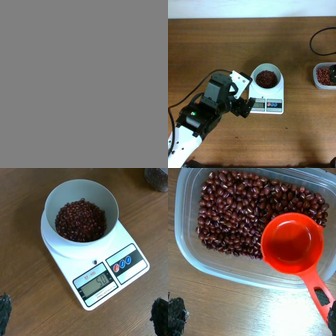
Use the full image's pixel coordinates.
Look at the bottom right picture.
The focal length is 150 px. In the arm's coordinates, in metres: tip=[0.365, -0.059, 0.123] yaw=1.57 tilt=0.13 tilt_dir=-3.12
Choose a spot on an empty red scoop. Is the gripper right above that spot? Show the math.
Empty red scoop: at (292, 244)
Spot straight below the gripper: (259, 256)
Error right in the image ≈ 0.035 m
Error up in the image ≈ 0.022 m
Image right, in the arm's axes = (cos(yaw), sin(yaw)) = (cos(1.57), sin(1.57)) = (0.001, 1.000)
Image up, in the arm's axes = (-sin(yaw), cos(yaw)) = (-1.000, 0.001)
Move = error right · image right + error up · image up = 0.035 · (0.001, 1.000) + 0.022 · (-1.000, 0.001) = (-0.022, 0.035) m
Goal = tip + move = (0.365, -0.059) + (-0.022, 0.035) = (0.343, -0.024) m
Distance to move = √((-0.022)² + 0.035²) = 0.041 m
Lined up (within 0.02 m)? 0.041 ≥ 0.02, so no
